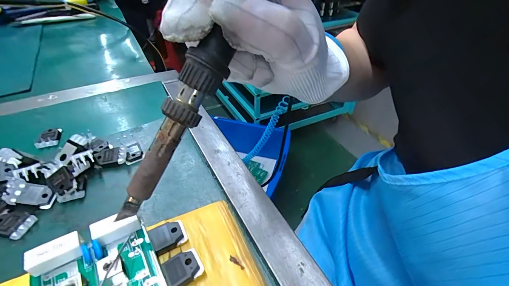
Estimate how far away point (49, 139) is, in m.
0.238
